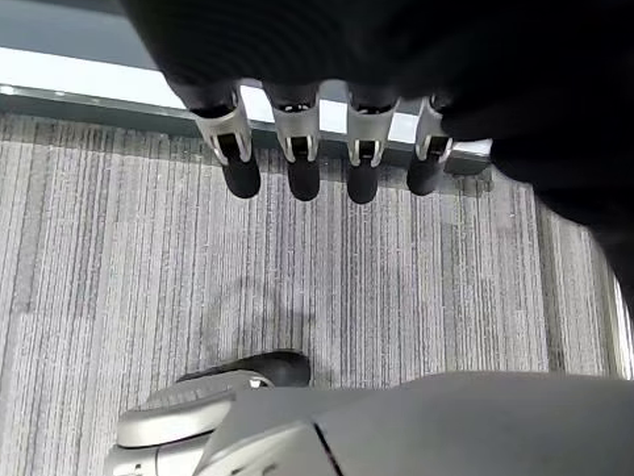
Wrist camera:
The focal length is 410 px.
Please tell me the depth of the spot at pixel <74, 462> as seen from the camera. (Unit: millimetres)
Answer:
The depth is 515 mm.
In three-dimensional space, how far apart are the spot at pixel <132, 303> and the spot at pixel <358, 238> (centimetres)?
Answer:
33.7 cm or so.
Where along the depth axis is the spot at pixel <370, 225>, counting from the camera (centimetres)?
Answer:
66.3 cm, roughly.
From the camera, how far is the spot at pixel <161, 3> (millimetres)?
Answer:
Around 74 mm.
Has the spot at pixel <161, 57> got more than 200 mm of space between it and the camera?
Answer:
no
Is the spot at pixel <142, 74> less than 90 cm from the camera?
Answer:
yes
